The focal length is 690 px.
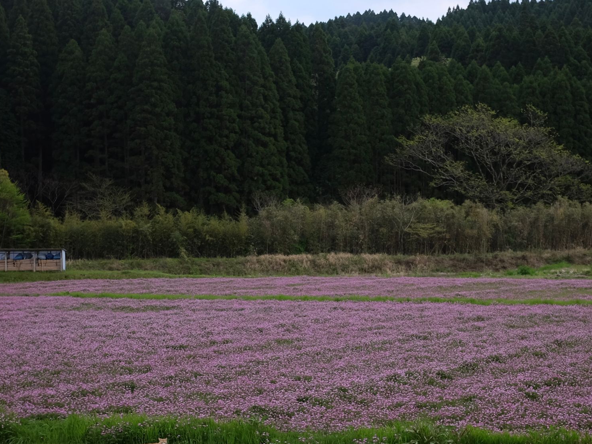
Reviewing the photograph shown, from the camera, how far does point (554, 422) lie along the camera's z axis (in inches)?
297

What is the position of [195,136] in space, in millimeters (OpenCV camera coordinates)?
(-8136, -7052, 58471)

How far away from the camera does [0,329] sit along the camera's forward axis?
16325mm

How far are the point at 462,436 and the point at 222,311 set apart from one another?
12445 millimetres

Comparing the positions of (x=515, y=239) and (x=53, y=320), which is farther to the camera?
(x=515, y=239)

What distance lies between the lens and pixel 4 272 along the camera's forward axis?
105 ft

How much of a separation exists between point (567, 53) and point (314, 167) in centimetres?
3231

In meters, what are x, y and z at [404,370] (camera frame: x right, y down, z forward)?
(1.72, 2.33, 10.76)

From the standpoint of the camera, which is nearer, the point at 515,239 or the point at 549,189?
the point at 515,239

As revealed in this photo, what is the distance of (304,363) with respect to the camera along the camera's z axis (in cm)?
1169

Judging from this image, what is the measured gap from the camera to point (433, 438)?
704 cm

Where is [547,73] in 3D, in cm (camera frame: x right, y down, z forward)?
(2556, -1513, 6928)

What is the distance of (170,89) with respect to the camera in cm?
5897

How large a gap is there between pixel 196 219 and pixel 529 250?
61.5 feet

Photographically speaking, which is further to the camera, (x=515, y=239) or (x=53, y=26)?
(x=53, y=26)

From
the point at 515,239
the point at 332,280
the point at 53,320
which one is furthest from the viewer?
the point at 515,239

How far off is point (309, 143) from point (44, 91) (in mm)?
25129

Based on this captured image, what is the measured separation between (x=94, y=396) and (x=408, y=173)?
55.1m

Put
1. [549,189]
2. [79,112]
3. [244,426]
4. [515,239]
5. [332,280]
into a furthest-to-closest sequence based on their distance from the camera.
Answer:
[79,112] → [549,189] → [515,239] → [332,280] → [244,426]

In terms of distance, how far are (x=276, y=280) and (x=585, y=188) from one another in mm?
34034

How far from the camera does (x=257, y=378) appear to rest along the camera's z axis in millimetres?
10567

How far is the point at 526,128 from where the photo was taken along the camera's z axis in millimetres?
56736

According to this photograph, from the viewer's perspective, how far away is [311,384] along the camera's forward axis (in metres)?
10.0
